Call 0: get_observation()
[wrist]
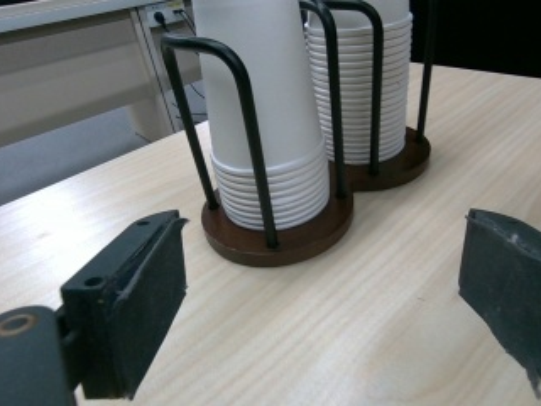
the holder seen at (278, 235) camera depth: 9.0in.
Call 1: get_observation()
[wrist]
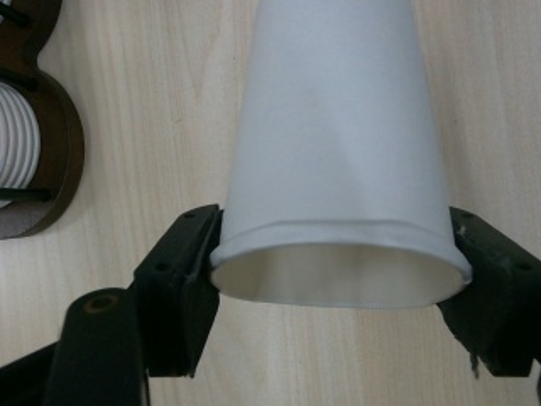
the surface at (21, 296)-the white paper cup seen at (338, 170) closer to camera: The white paper cup seen at (338, 170).
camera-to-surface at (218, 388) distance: 7.9in.
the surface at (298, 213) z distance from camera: 2.4in.
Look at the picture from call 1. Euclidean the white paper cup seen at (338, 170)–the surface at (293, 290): 1.8in.
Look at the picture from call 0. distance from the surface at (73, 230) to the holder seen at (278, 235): 6.6in.
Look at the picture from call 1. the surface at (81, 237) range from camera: 8.9in.
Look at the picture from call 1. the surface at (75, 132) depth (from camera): 8.6in.
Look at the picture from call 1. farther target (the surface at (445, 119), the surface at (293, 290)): The surface at (445, 119).
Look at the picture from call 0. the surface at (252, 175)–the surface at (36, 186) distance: 77.8in.
